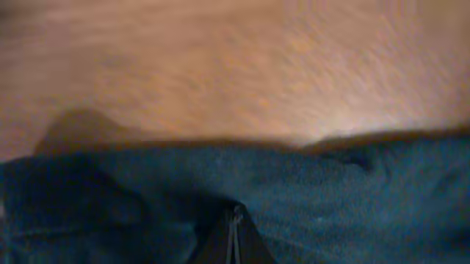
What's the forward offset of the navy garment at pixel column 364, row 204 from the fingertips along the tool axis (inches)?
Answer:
0.4 in
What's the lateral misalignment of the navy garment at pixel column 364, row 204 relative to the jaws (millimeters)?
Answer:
58 mm to the right
